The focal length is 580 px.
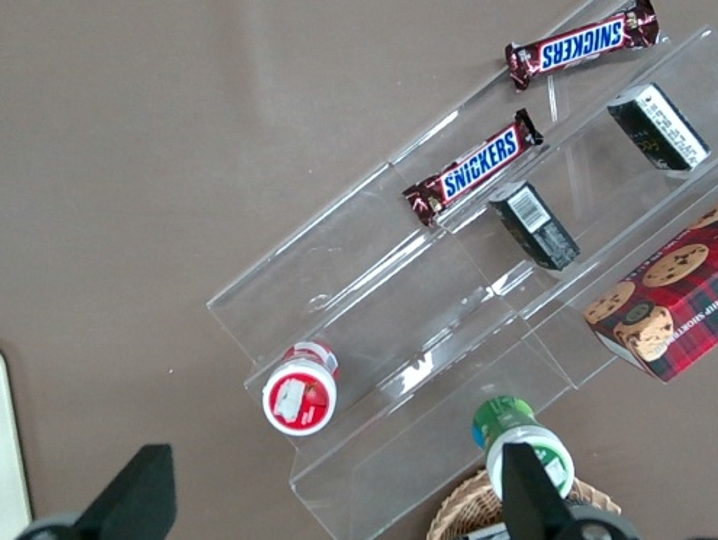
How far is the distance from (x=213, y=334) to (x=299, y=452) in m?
0.151

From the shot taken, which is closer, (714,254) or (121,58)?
(714,254)

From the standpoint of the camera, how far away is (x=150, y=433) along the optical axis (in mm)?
619

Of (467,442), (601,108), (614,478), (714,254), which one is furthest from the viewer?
(614,478)

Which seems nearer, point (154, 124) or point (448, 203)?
point (448, 203)

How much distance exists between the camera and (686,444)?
607mm

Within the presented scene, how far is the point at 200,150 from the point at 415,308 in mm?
272

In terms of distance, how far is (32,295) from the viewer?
0.605m

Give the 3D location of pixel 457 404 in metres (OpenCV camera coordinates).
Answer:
(0.084, 0.115, 0.493)

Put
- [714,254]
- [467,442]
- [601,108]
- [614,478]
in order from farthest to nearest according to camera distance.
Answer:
1. [614,478]
2. [601,108]
3. [467,442]
4. [714,254]

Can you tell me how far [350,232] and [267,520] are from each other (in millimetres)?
318

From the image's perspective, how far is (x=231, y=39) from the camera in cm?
57.3

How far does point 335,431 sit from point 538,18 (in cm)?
45.7

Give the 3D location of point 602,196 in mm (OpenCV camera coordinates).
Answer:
(249, -75, 578)

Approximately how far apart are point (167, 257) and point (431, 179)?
283mm

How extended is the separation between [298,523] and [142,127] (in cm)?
44.1

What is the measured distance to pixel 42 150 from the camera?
1.932 ft

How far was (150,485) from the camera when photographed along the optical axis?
0.127 meters

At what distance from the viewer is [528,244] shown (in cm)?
44.5

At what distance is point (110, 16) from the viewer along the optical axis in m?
0.573

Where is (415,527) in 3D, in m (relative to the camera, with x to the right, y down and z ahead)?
(0.061, 0.275, 0.625)

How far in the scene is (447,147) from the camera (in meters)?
0.576

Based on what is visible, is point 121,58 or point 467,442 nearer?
point 467,442
